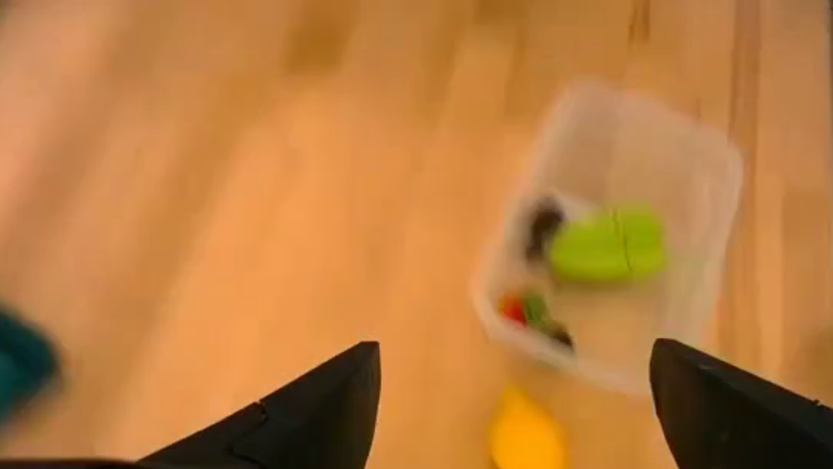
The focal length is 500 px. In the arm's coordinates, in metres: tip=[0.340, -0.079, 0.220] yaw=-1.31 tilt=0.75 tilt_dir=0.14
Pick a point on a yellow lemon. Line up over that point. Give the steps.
Yellow lemon: pixel (524, 435)
Spot straight below the gripper: (438, 447)
Error right in the image ≈ 0.049 m
Error up in the image ≈ 0.006 m
Image right, in the arm's axes = (cos(yaw), sin(yaw)) = (cos(-1.31), sin(-1.31)) = (0.258, -0.966)
Image up, in the arm's axes = (-sin(yaw), cos(yaw)) = (0.966, 0.258)
Move = error right · image right + error up · image up = 0.049 · (0.258, -0.966) + 0.006 · (0.966, 0.258) = (0.018, -0.046) m
Target = tip + move = (0.340, -0.079) + (0.018, -0.046) = (0.358, -0.125) m
Distance to move = √(0.018² + (-0.046)²) = 0.049 m
Lined up before moving (within 0.02 m)? 0.049 ≥ 0.02, so no
